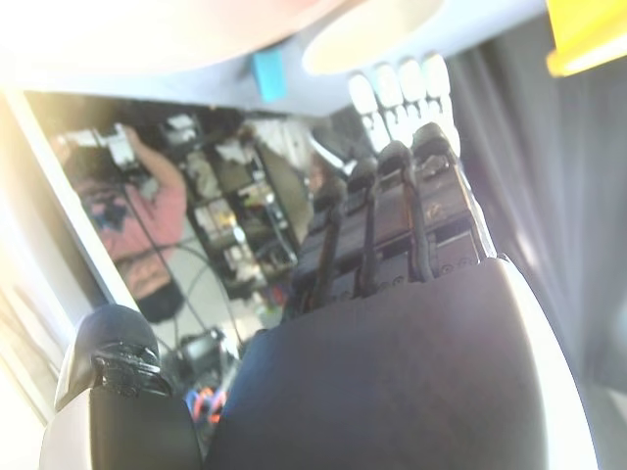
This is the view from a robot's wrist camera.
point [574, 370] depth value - 856 millimetres
